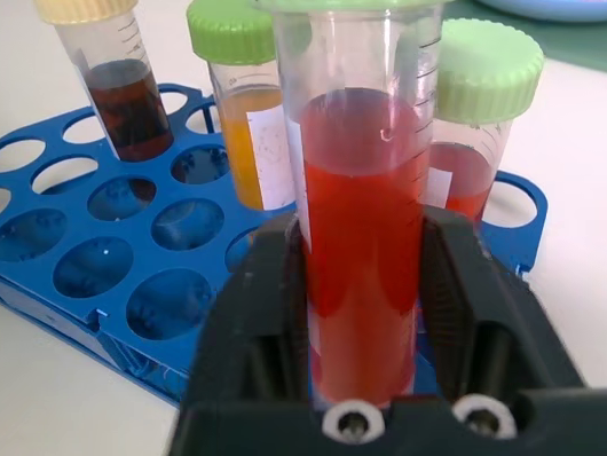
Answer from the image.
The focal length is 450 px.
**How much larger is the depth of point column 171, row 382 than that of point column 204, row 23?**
about 2.3 cm

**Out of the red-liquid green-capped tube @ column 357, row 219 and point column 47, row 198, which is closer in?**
the red-liquid green-capped tube @ column 357, row 219

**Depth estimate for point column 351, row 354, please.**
about 9.9 cm

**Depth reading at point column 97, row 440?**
about 16.5 cm

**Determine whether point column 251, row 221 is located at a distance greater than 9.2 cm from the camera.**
yep

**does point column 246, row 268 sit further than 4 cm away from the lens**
yep

